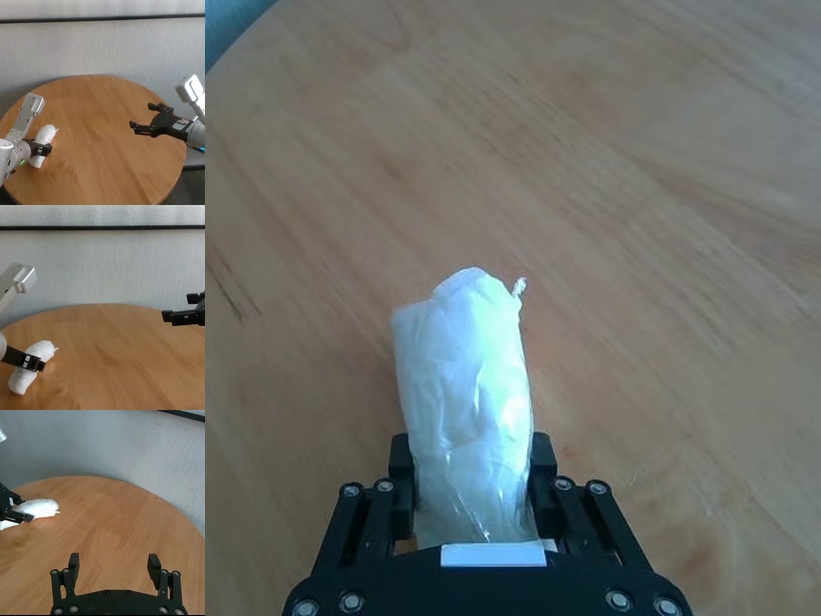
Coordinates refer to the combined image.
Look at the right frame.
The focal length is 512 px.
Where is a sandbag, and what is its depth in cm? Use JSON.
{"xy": [464, 383], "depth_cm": 15.1}
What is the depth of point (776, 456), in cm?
18.2
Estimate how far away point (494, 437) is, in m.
0.14
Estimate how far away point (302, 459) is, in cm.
20.3
